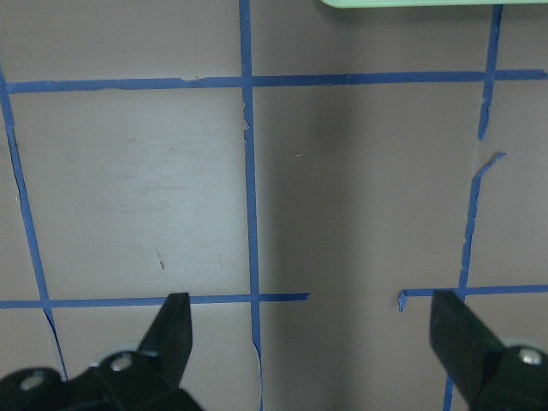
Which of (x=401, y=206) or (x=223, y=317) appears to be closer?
(x=401, y=206)

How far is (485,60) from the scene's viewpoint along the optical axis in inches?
15.39

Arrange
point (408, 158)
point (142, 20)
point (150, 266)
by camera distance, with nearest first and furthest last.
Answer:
point (142, 20)
point (408, 158)
point (150, 266)

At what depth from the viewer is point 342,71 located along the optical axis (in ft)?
1.285

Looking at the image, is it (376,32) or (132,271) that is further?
(132,271)

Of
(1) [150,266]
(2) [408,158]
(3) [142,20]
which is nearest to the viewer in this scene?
(3) [142,20]

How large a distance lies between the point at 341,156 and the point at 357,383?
0.289 metres

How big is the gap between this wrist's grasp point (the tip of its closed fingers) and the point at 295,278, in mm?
301

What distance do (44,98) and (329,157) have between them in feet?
0.947

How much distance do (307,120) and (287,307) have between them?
0.216m

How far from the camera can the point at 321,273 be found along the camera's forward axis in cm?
45.5

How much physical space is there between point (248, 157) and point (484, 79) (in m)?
0.247

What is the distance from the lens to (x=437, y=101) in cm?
40.2

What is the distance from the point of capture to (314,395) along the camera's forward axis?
50.6 centimetres

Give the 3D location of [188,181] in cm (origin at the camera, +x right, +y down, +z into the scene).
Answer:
(-9.7, -2.4, 42.0)

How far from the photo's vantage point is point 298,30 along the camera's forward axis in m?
0.380

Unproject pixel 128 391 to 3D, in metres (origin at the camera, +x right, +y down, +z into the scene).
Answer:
(-0.033, 0.041, 0.087)

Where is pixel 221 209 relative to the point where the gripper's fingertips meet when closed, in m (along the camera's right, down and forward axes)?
(-0.075, -0.033, 0.271)

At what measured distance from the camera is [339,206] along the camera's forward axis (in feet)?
1.419

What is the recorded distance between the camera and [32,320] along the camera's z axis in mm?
466

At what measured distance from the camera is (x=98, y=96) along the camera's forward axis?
0.393 metres

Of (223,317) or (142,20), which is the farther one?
(223,317)

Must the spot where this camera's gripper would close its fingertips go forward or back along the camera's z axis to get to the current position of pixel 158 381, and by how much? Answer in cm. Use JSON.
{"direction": "back", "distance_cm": 6.9}

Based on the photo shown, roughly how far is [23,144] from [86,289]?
17.1cm

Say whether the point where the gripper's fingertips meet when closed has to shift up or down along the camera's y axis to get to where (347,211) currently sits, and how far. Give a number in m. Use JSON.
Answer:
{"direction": "up", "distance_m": 0.030}

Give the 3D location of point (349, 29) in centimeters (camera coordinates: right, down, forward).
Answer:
(6.5, -16.6, 38.0)

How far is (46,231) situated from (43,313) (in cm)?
10.5
